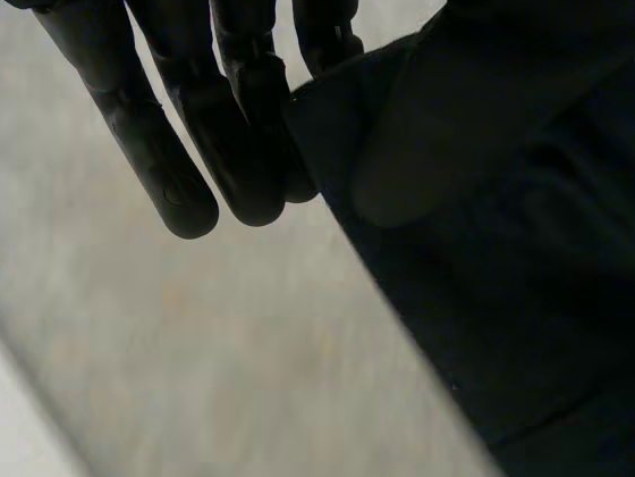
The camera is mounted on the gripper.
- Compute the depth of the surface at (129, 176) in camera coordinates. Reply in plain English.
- Close to 67.8 cm.
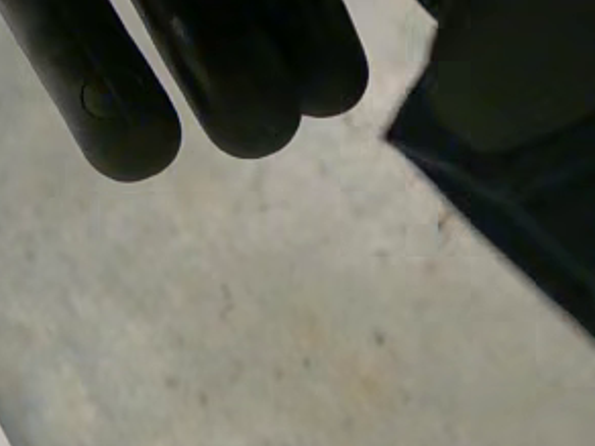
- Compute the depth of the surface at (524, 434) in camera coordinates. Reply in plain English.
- Close to 56.9 cm.
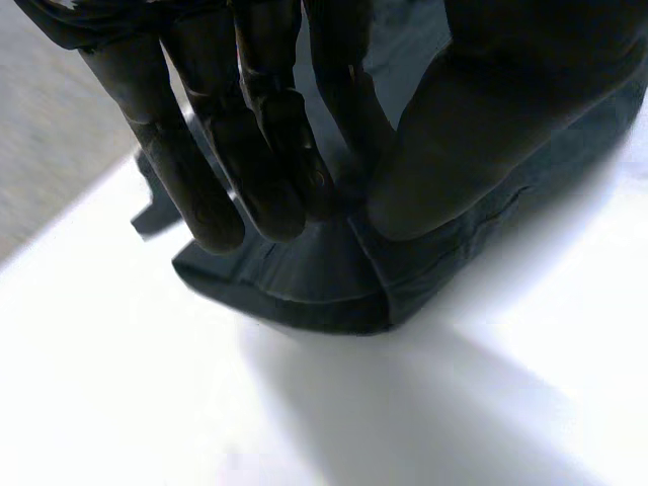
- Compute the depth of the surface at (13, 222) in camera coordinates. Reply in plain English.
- Close to 58.3 cm.
